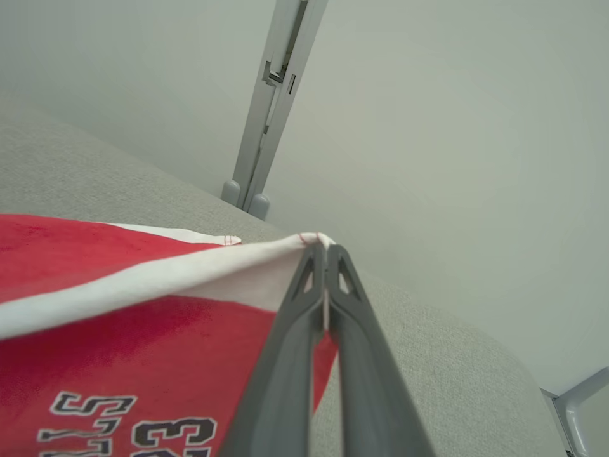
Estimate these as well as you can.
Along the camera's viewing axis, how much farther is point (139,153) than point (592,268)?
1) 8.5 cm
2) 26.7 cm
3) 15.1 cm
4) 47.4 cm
3
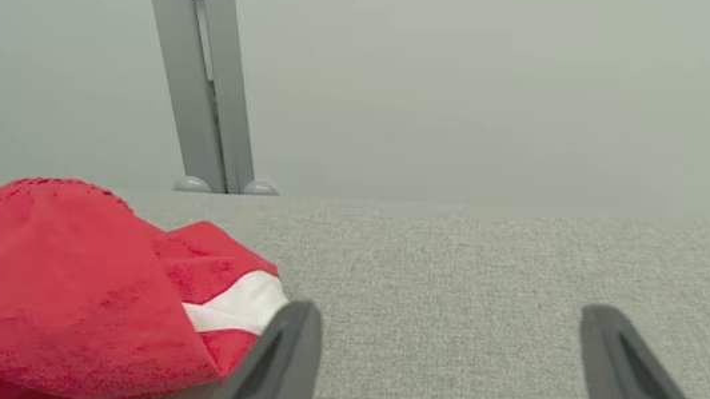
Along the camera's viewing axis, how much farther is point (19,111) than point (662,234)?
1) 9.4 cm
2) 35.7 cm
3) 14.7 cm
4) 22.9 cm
2
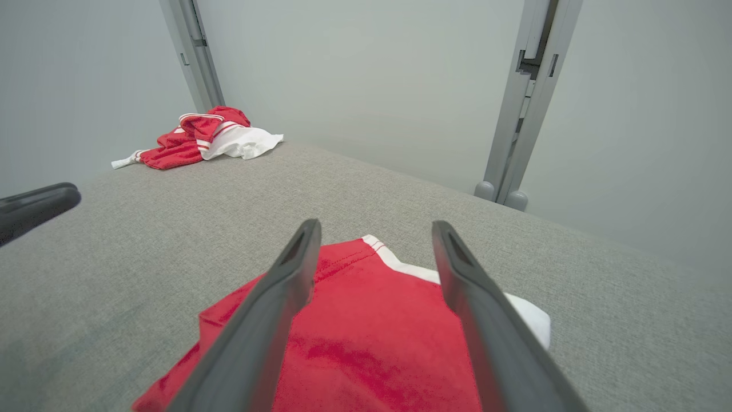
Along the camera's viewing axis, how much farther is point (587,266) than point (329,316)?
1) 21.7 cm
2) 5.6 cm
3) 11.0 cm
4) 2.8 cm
2
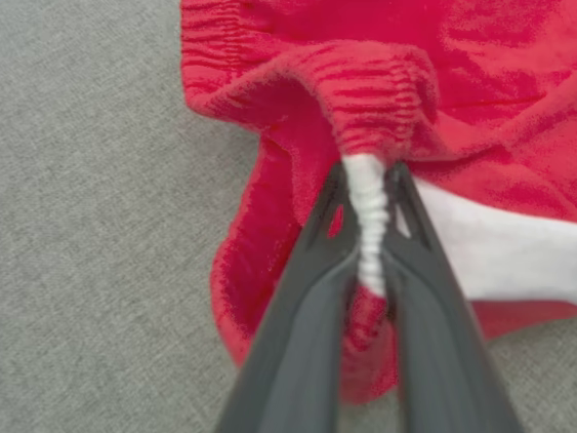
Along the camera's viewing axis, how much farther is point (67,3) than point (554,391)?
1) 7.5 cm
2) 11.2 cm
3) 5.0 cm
2
